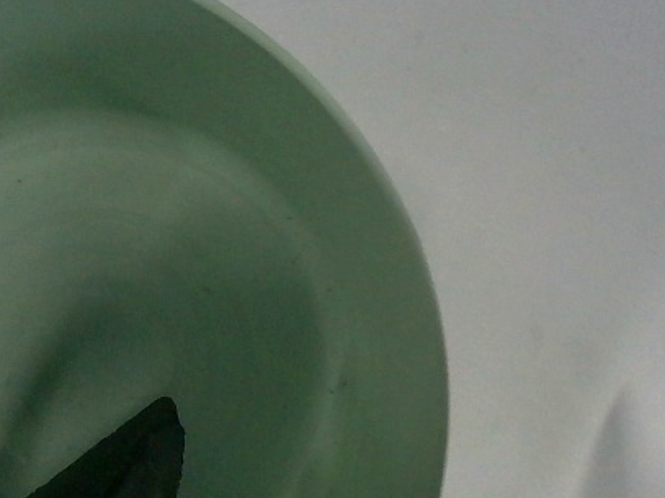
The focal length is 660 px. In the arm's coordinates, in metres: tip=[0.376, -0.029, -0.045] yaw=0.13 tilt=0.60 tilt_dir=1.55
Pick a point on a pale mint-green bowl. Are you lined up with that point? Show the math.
Pale mint-green bowl: pixel (124, 209)
Spot straight below the gripper: (450, 429)
Offset right in the image ≈ -0.057 m
Offset up in the image ≈ 0.037 m
Image right, in the arm's axes = (cos(yaw), sin(yaw)) = (cos(0.13), sin(0.13)) = (0.992, 0.130)
Image up, in the arm's axes = (-sin(yaw), cos(yaw)) = (-0.130, 0.992)
Move = offset right × image right + offset up × image up = -0.057 × (0.992, 0.130) + 0.037 × (-0.130, 0.992) = (-0.061, 0.029) m
Target = tip + move = (0.376, -0.029) + (-0.061, 0.029) = (0.315, 0.000) m
Length of the move = √((-0.061)² + 0.029²) = 0.068 m
Lined up (within 0.02 m)? 0.068 ≥ 0.02, so no
